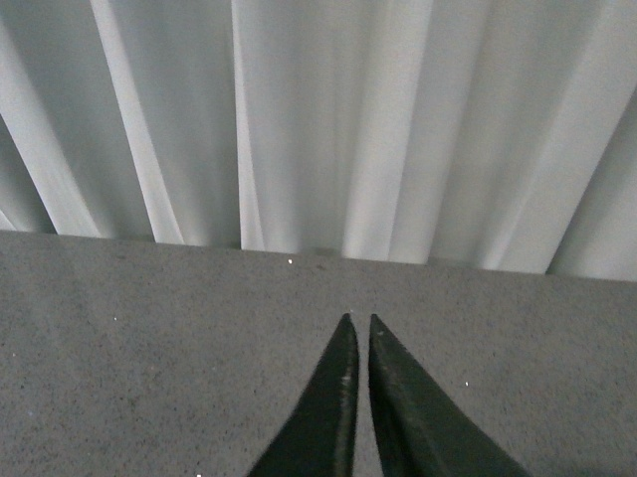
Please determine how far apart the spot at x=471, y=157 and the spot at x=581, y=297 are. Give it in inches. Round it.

10in

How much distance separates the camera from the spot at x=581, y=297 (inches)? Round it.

21in

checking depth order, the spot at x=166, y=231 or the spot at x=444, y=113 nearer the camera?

The spot at x=444, y=113

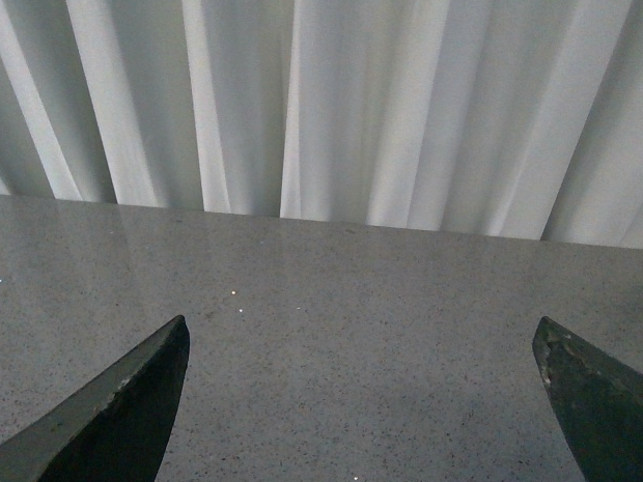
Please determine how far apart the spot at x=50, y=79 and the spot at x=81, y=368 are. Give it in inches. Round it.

18in

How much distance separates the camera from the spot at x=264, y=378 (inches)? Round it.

16in

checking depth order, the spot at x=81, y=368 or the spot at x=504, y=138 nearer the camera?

The spot at x=81, y=368

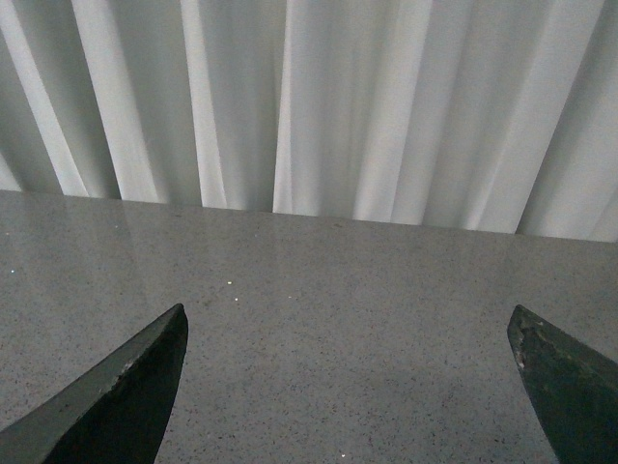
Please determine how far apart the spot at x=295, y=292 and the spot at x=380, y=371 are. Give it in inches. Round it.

6in

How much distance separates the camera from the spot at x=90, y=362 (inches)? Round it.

16in

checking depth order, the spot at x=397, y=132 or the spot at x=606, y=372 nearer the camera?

The spot at x=606, y=372

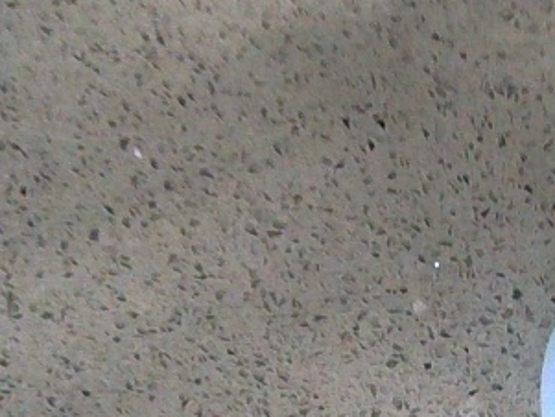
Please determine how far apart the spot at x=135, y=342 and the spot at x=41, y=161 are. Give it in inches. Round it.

2in

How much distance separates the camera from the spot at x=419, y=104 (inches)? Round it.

7in

